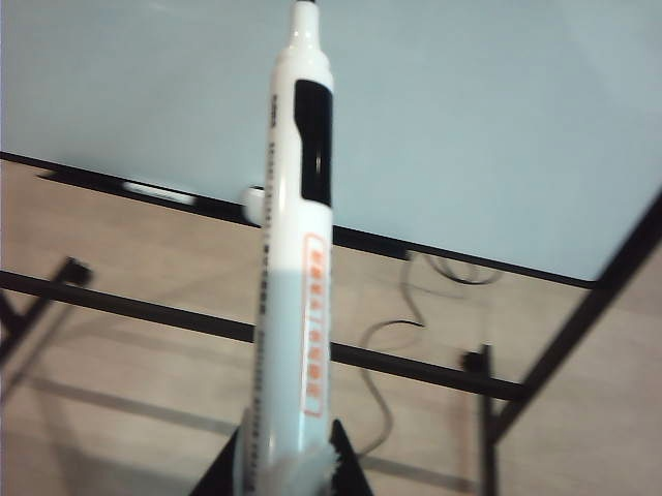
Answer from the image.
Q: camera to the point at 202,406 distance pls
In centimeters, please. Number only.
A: 122.6
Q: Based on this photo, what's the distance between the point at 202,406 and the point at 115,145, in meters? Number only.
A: 0.761
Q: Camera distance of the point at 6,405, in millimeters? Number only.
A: 1181
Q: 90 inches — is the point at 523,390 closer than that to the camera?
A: yes
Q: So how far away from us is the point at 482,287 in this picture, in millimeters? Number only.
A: 1606
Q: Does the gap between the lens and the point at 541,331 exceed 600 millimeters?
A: yes
